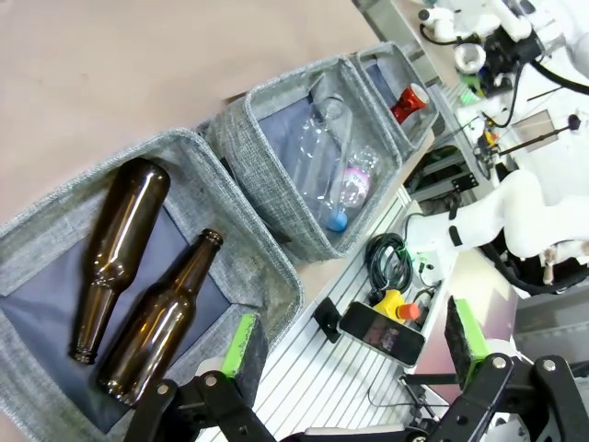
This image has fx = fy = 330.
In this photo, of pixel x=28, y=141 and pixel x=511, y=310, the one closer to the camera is pixel x=28, y=141.
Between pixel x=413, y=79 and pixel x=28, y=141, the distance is eighty-two centimetres.
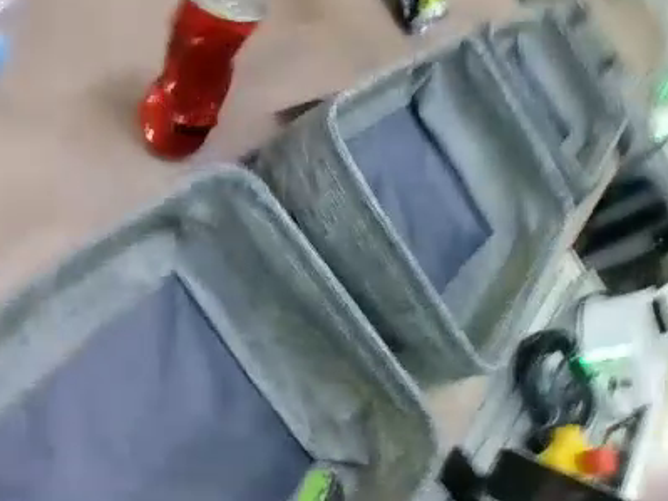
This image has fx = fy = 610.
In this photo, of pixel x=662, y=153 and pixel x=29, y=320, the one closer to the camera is pixel x=29, y=320.
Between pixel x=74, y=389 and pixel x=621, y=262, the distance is one hundred eighty-nine centimetres.
